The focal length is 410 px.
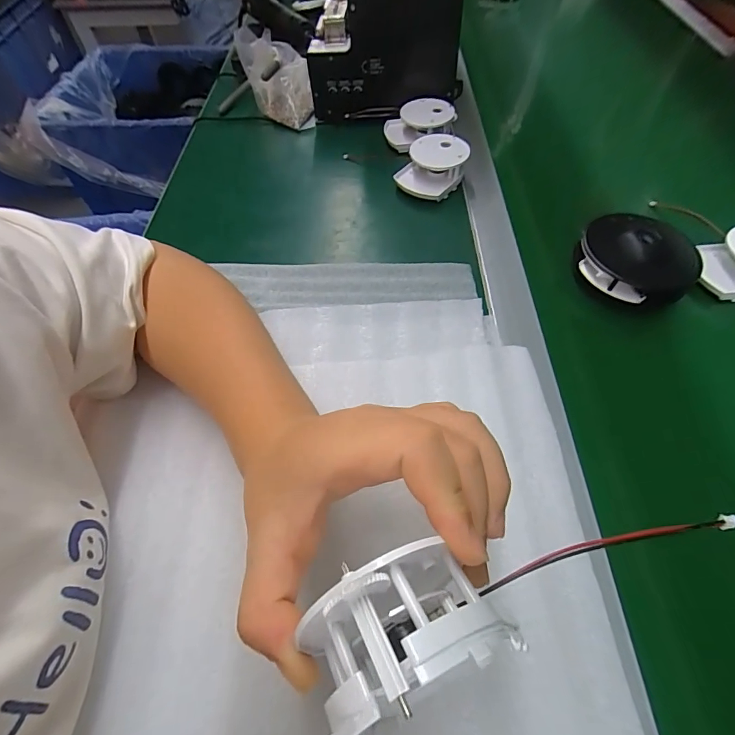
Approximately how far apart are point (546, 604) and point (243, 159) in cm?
57.4

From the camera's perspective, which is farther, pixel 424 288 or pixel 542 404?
pixel 424 288

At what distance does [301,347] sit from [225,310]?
72 millimetres

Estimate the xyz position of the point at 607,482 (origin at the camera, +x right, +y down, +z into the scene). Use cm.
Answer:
(40.2, 19.3, 68.7)

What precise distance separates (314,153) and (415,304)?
299 mm

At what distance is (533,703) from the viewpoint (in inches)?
8.02

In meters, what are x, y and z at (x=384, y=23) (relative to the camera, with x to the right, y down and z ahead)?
(0.022, -0.431, 0.513)

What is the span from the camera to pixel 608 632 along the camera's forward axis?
0.717 feet

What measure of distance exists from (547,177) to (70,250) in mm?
1441

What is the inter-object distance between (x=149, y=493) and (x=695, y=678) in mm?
717

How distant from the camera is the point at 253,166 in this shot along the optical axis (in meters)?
0.53

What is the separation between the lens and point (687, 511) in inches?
25.07

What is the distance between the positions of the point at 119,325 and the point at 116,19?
1958 millimetres

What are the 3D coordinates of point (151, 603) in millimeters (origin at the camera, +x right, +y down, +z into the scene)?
(-124, 135, 234)

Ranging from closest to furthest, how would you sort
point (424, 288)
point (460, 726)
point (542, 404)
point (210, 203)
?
point (460, 726), point (542, 404), point (424, 288), point (210, 203)

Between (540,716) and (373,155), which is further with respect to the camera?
(373,155)

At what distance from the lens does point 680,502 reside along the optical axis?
2.108ft

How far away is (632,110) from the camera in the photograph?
1.03 metres

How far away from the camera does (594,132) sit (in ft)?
3.76

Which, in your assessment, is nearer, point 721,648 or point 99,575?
point 99,575

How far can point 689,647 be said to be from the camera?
563mm

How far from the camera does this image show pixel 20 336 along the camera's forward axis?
0.20 meters

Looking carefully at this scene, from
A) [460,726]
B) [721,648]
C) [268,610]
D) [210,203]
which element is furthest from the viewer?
[721,648]
